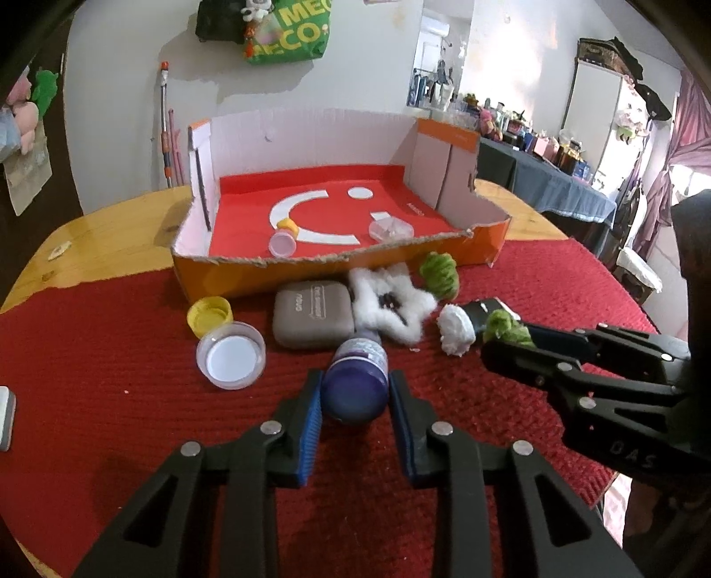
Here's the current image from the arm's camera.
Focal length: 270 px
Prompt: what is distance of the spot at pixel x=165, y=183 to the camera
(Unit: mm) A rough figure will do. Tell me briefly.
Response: Approximately 971 millimetres.

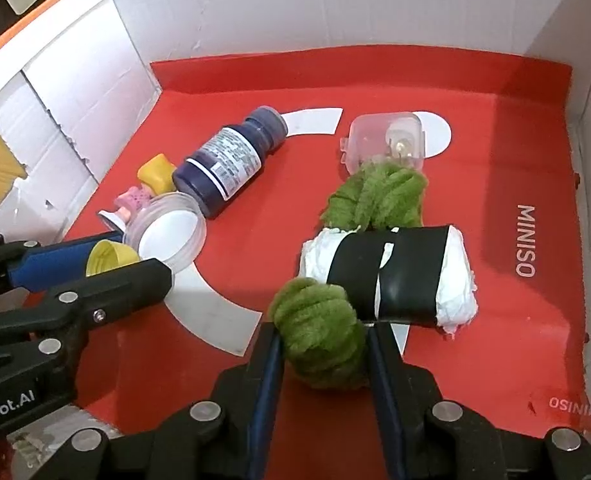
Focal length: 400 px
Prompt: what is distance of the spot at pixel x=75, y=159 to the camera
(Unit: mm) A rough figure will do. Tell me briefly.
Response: Approximately 211 millimetres.

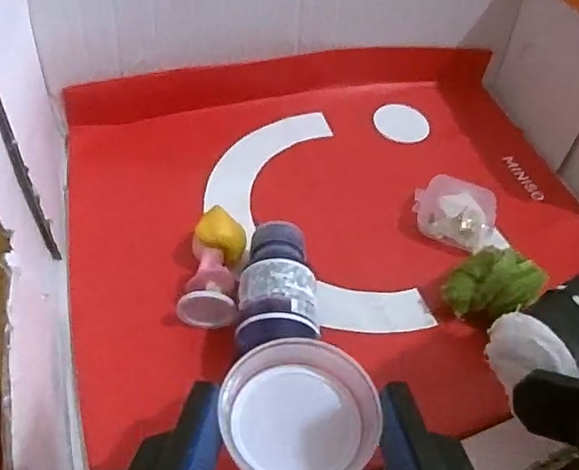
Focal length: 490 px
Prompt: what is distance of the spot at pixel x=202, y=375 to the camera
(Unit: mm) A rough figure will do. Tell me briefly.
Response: Approximately 160 millimetres.

